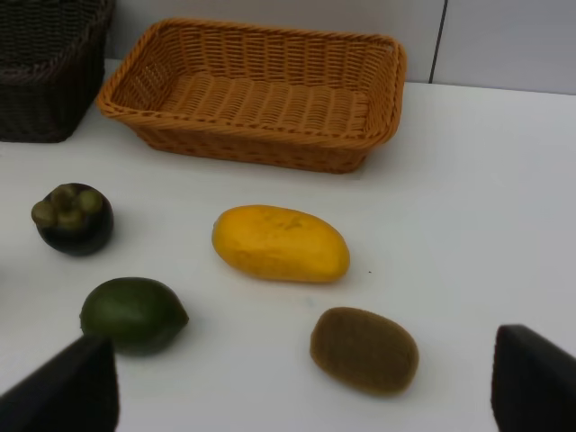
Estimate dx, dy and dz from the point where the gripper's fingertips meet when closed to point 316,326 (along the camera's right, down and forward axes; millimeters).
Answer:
(16, 48, 280)

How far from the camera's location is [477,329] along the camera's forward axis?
0.42 meters

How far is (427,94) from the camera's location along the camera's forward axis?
24.81 inches

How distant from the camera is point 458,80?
2.154ft

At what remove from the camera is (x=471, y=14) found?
1.961ft

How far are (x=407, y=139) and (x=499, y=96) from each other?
13.3 centimetres

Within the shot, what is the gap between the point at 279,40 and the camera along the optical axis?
2.058 ft

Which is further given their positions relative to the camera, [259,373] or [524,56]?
[524,56]

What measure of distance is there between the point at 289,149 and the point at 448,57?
0.820 ft

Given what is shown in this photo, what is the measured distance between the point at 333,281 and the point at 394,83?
0.22m

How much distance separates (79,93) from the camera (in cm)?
60.0

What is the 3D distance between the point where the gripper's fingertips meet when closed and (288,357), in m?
0.30

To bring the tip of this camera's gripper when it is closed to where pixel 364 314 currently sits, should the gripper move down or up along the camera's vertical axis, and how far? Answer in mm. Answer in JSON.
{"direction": "down", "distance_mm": 38}

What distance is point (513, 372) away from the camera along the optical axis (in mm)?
119

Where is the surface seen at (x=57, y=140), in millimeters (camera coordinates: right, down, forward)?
(-250, -86, 591)

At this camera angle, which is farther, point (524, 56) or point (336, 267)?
point (524, 56)

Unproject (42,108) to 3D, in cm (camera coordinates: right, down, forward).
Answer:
(-24.8, -11.3, 55.4)

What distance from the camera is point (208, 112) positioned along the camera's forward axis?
620 mm

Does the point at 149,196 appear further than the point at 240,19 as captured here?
No

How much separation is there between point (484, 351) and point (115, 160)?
39.8cm

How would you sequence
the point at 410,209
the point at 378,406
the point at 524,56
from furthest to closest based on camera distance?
the point at 524,56, the point at 410,209, the point at 378,406

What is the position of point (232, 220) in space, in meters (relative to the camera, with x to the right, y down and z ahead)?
(-0.047, 0.001, 0.452)

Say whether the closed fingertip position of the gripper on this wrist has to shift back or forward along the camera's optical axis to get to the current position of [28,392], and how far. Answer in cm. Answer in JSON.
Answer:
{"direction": "back", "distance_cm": 2.7}

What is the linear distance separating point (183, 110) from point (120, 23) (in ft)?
0.55

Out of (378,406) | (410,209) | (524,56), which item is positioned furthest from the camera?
(524,56)

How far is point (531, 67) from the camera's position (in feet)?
2.06

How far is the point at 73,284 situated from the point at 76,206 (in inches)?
2.64
